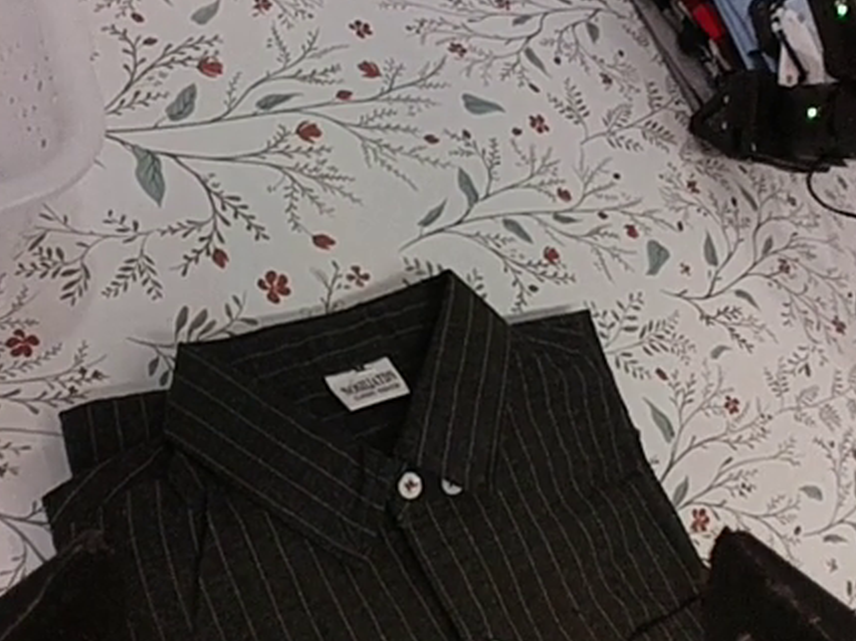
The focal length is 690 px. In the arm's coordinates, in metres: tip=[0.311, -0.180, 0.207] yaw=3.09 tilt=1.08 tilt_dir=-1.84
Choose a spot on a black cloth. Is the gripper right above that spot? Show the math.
Black cloth: pixel (453, 551)
Spot straight below the gripper: (246, 606)
Gap right in the picture ~ 0.085 m
Gap up in the picture ~ 0.028 m
Picture right, in the arm's axes = (cos(yaw), sin(yaw)) = (cos(3.09), sin(3.09)) = (-0.999, 0.052)
Picture up, in the arm's axes = (-sin(yaw), cos(yaw)) = (-0.052, -0.999)
Move = gap right * picture right + gap up * picture up = 0.085 * (-0.999, 0.052) + 0.028 * (-0.052, -0.999) = (-0.086, -0.024) m
Goal = tip + move = (0.311, -0.180) + (-0.086, -0.024) = (0.225, -0.204) m
Length of the move = sqrt((-0.086)**2 + (-0.024)**2) = 0.089 m
Lined up (within 0.02 m)? 0.089 >= 0.02, so no
